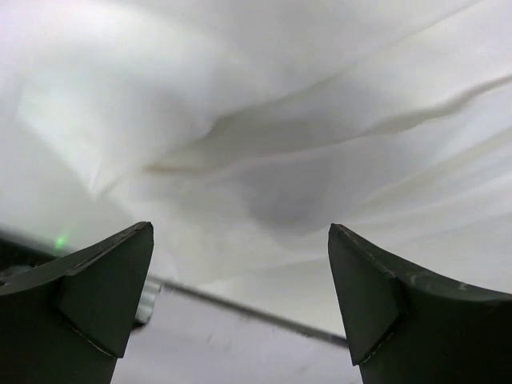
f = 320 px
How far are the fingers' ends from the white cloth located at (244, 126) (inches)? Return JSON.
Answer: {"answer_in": 2.8}
